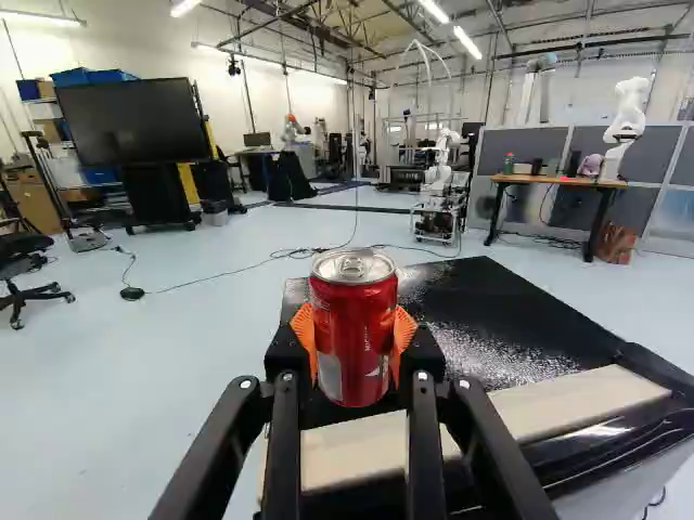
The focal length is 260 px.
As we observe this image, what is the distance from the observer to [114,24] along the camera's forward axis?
4.07 m

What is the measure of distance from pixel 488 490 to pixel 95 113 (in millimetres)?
4478

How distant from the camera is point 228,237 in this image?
3377mm

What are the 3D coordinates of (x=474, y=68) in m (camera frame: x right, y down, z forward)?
(3.090, -5.453, 6.808)

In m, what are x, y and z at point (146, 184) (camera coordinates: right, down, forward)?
(-2.809, -1.176, 3.396)

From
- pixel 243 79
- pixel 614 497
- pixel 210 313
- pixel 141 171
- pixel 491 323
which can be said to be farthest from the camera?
pixel 243 79

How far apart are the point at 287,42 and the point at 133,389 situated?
822.6 centimetres

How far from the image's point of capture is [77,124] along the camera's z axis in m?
2.84

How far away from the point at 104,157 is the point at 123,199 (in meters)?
1.56

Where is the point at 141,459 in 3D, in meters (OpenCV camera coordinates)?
(-0.799, 0.688, 0.930)

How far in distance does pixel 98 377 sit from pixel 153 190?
10.065ft

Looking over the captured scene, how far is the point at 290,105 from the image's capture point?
278.00 inches

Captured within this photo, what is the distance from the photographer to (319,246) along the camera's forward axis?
299.6 centimetres

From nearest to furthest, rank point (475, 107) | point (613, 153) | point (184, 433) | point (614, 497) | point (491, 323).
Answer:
point (614, 497) → point (491, 323) → point (184, 433) → point (613, 153) → point (475, 107)

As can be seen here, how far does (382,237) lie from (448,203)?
863 mm

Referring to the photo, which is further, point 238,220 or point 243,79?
point 243,79

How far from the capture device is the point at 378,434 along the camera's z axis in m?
0.25

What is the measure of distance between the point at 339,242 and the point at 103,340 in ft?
7.25

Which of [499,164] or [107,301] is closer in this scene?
[107,301]

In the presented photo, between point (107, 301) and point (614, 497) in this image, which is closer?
point (614, 497)

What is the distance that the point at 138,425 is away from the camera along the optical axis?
3.465 ft

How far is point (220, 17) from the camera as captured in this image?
523.5 cm

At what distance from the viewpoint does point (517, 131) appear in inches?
109.12
